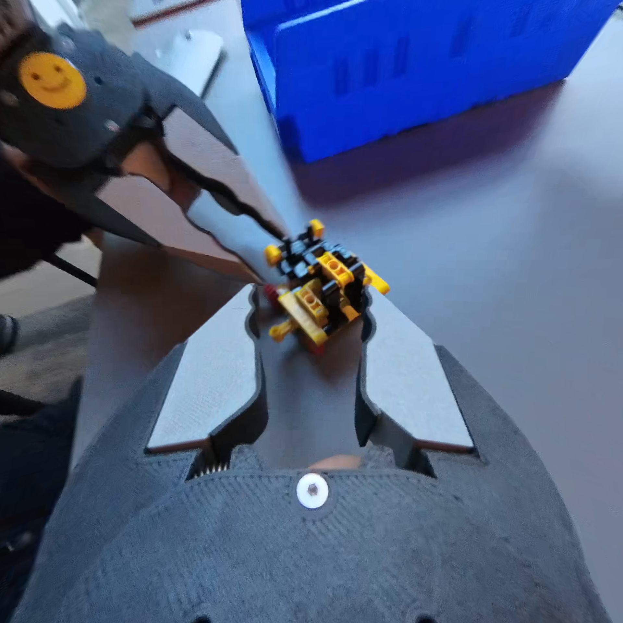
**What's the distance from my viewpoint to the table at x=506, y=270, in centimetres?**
18.2 cm.

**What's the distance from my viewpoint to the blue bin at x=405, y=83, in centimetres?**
21.6 cm.

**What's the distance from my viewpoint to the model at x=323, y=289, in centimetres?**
13.7 cm.

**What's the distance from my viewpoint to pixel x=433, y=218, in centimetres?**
21.0 cm.

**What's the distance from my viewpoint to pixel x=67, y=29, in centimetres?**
13.3 cm.

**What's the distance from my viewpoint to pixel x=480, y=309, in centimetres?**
17.3 cm.

